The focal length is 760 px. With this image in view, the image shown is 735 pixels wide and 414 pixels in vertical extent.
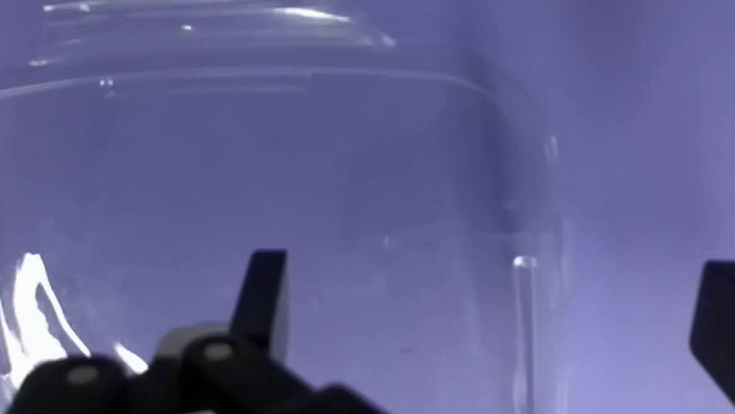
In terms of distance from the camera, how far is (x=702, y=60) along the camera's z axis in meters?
0.197

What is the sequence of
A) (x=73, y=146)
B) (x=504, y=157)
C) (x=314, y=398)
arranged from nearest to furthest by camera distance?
(x=314, y=398)
(x=504, y=157)
(x=73, y=146)

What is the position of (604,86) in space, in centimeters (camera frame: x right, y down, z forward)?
(6.3, -3.2, 20.3)

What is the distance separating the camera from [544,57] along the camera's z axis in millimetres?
206

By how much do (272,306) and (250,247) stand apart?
0.101 metres

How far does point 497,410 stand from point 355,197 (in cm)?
7.2

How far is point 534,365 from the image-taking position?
0.691 ft

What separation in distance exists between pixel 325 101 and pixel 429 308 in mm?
67

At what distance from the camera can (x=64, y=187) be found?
247 mm

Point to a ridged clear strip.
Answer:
[204,10]

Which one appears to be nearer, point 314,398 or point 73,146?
point 314,398

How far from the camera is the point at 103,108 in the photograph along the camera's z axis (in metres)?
0.242

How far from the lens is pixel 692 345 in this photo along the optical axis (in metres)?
0.164

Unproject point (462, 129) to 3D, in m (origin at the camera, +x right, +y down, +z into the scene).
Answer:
(0.026, -0.022, 0.213)

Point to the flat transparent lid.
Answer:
(267,182)

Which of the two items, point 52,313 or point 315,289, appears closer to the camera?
point 315,289

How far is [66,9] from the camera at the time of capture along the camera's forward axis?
0.797ft

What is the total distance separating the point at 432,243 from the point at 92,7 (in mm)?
132

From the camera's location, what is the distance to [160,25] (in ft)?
0.770
